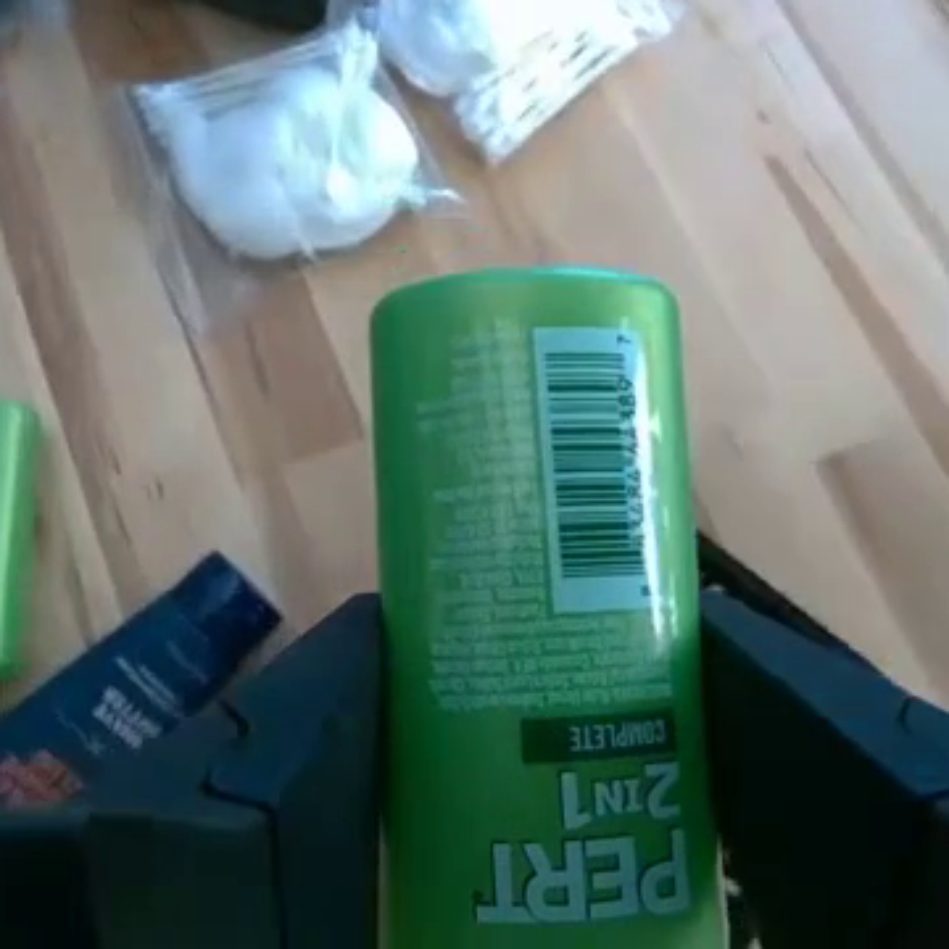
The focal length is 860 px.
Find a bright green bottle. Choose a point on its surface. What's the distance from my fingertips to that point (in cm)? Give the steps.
Where the fingertips would meet: pixel (548, 620), depth ≈ 10.9 cm
Bright green bottle: pixel (549, 834), depth ≈ 8.3 cm
Ahead = object depth − fingertip depth = 8.3 − 10.9 = -2.6 cm
Right of the fingertips ≈ -0.2 cm
Down from the fingertips ≈ 1.6 cm
Total distance = √(ahead² + right² + down²) = √((-2.6)² + (-0.2)² + 1.6²) = 3.1 cm
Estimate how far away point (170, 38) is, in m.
0.310
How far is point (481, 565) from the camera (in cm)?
8.7
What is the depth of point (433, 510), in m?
0.090
